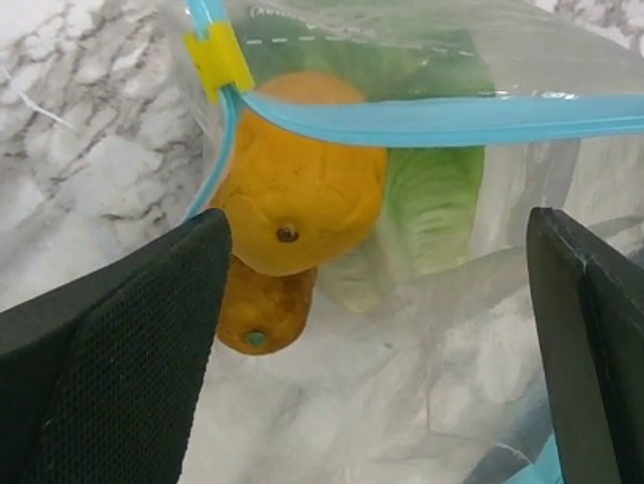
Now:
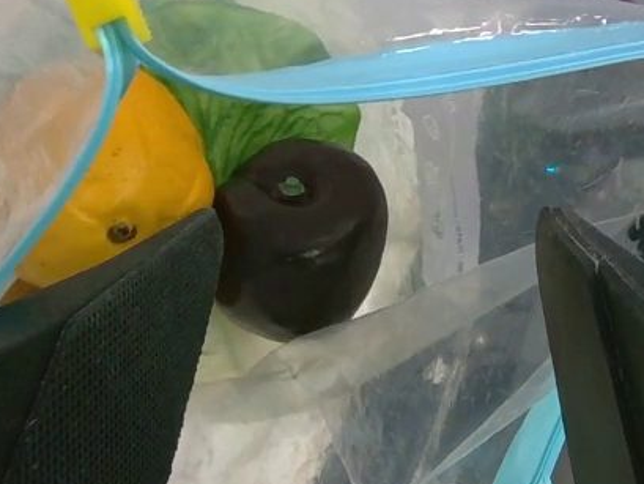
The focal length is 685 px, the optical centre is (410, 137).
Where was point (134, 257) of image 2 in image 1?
on the gripper
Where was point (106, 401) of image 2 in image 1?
on the gripper
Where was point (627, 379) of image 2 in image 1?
on the gripper
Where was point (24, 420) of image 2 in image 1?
on the gripper
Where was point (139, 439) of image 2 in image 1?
on the gripper
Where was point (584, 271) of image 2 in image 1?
on the gripper
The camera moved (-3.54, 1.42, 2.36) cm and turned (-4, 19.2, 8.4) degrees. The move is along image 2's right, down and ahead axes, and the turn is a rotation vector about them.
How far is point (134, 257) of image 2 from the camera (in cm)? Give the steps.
Same point in image 1: it moves with the camera, so can't triangulate
Estimated depth: about 10.9 cm
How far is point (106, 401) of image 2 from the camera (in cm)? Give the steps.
Same point in image 1: it moves with the camera, so can't triangulate
Estimated depth: about 9.1 cm
